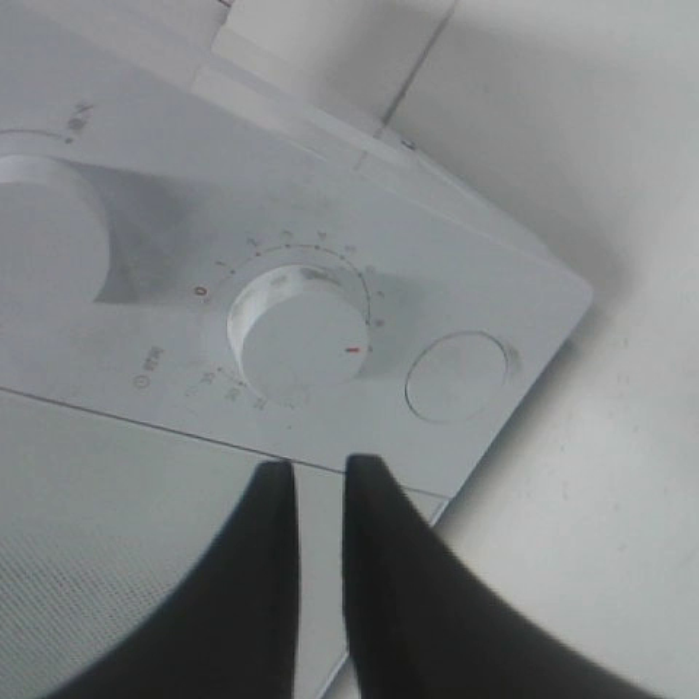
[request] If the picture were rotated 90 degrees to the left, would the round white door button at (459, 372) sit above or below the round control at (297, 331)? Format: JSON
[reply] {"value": "above"}
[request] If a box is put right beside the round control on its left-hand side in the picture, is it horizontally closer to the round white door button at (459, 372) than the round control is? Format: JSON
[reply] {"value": "no"}
